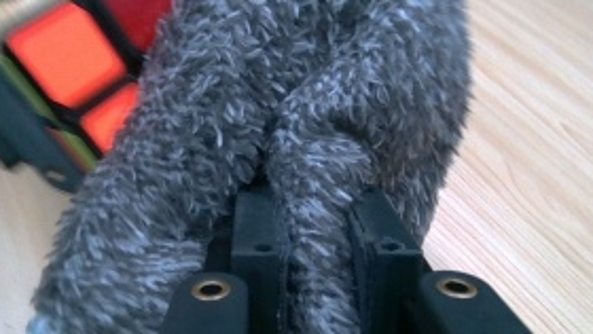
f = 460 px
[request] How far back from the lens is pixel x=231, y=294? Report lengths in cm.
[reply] 6.6 centimeters.
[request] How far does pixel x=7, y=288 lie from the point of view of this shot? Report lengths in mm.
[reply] 181 millimeters.
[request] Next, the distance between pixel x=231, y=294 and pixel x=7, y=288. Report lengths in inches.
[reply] 6.4 inches.
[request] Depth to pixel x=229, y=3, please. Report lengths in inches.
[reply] 3.7 inches.
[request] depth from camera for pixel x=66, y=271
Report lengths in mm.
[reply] 83 millimeters.
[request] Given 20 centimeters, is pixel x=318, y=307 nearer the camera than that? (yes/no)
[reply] Yes.
